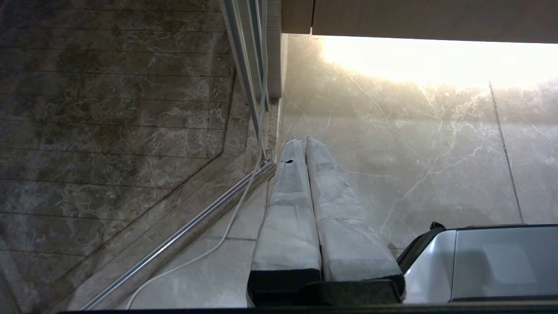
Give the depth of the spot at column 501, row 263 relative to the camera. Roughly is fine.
32 centimetres

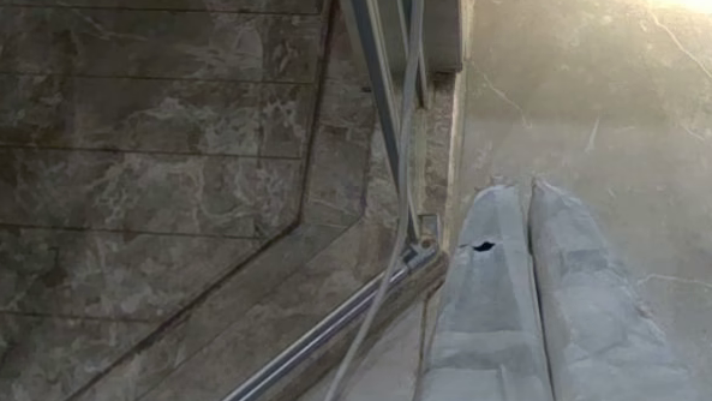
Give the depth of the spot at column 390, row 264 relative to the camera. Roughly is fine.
57 centimetres

